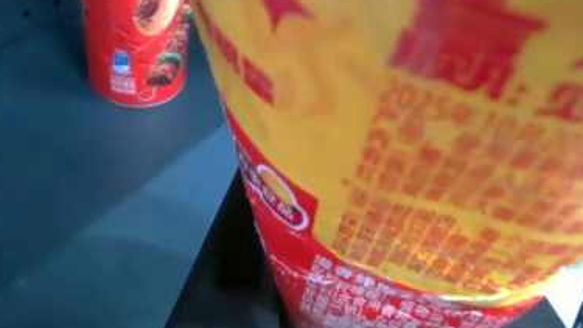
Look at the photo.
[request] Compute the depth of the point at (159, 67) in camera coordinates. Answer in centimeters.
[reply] about 30.0cm
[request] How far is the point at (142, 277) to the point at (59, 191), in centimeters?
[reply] about 6.5cm
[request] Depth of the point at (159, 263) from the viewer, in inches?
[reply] about 10.2in
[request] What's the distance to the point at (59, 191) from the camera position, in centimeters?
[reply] about 26.8cm
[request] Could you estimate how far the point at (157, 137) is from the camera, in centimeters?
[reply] about 30.8cm
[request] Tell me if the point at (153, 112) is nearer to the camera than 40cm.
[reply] yes
